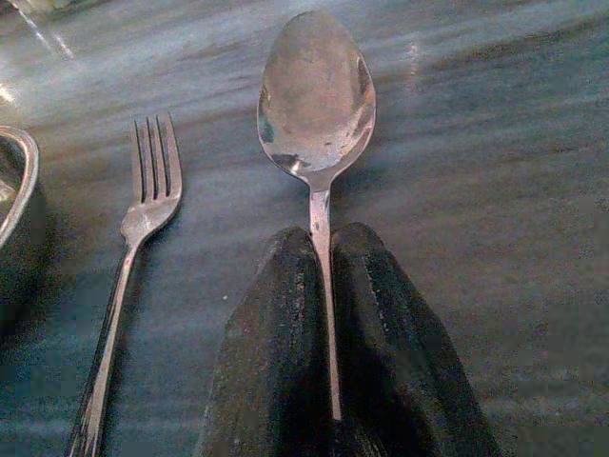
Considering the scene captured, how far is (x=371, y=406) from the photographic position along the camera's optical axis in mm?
66

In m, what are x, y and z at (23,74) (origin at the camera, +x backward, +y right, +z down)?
(-0.357, -0.260, -0.138)

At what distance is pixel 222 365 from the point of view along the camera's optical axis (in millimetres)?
62

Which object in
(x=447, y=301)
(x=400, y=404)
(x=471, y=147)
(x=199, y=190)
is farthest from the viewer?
(x=199, y=190)

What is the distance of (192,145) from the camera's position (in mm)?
176

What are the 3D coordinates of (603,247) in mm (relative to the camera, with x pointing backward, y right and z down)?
(-90, 71, 6)

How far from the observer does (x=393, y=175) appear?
124mm

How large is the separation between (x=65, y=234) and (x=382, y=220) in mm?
132

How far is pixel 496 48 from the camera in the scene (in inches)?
5.92

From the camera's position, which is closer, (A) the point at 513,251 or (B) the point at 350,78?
(A) the point at 513,251

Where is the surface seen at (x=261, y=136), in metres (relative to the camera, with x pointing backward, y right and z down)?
(-0.138, -0.015, -0.031)

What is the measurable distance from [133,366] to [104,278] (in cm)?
4.1

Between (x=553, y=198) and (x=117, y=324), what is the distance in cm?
13.2

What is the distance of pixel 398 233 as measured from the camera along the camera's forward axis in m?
0.11

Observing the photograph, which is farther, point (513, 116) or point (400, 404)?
point (513, 116)

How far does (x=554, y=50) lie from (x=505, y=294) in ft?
0.34

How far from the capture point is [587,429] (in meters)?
0.07

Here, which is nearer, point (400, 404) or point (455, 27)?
point (400, 404)

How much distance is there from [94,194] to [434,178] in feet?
0.48

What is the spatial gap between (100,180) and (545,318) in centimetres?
18.1

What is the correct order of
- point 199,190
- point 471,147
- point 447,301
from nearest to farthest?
1. point 447,301
2. point 471,147
3. point 199,190

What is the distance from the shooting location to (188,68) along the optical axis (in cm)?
23.7

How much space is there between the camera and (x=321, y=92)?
0.434 ft
